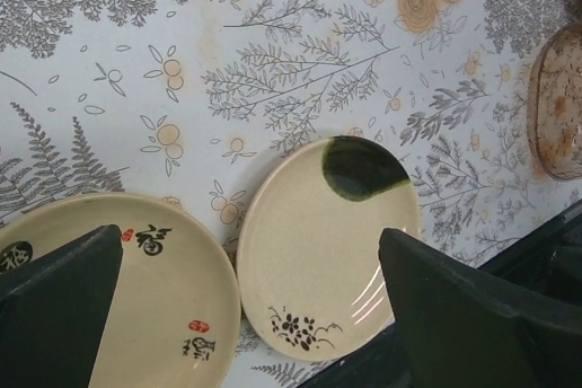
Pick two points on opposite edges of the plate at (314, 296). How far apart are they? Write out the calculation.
Physical span ≈ 14.8 cm
Edge pixels: (291, 356), (360, 138)
Span in the image = √((360 − 291)² + (356 − 138)²) = 229 px
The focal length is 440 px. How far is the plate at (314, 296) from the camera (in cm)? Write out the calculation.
Distance = focal length × physical span / span in the image = 440 × 14.8 / 229 = 28.4 cm
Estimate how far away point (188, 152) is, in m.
0.253
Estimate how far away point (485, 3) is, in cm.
35.8
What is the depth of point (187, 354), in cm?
26.2
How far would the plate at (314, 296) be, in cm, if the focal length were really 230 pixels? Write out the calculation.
Distance = focal length × physical span / span in the image = 230 × 14.8 / 229 = 14.9 cm
